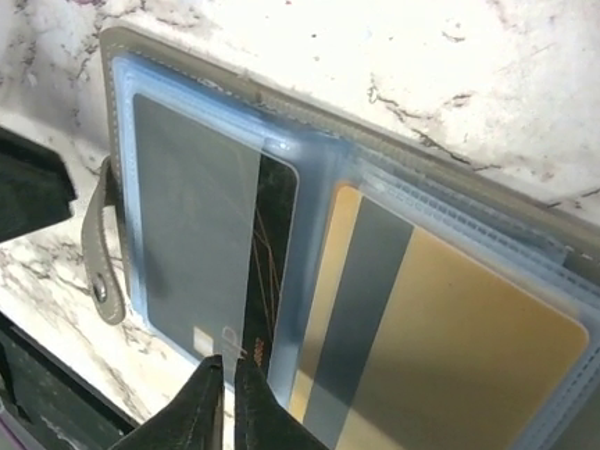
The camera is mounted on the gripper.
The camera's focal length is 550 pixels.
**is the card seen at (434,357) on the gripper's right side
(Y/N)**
Y

